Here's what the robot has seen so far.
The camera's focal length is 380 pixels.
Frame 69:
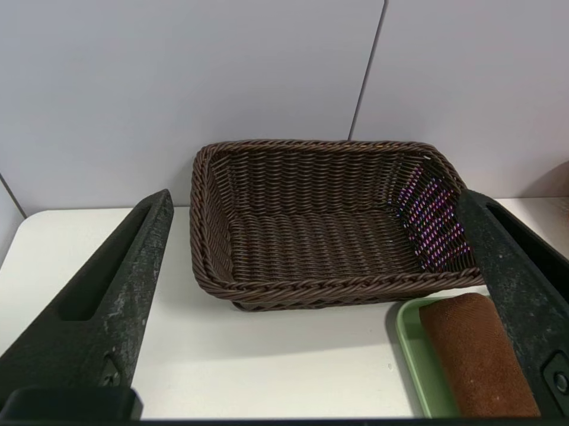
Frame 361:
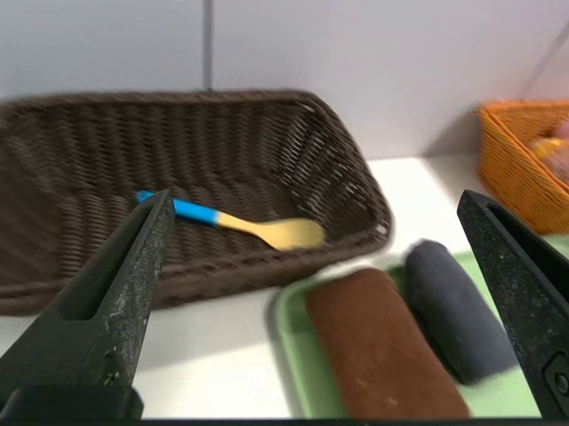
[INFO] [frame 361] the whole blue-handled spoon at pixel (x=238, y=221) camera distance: 38 centimetres.
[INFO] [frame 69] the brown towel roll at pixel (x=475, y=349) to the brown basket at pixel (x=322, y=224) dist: 22 centimetres.
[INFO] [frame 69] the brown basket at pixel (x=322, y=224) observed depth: 50 centimetres.
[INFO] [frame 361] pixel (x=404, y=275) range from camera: 37 centimetres.
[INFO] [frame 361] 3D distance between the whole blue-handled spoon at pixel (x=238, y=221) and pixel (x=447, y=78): 30 centimetres.
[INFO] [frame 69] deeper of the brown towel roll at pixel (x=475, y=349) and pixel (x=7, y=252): Pixel (x=7, y=252).
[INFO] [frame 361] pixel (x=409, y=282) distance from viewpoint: 36 centimetres.
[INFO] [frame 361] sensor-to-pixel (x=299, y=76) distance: 38 centimetres.
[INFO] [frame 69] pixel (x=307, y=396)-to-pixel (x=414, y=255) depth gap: 11 centimetres.
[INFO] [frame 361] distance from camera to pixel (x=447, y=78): 44 centimetres.
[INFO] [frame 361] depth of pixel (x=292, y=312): 33 centimetres.
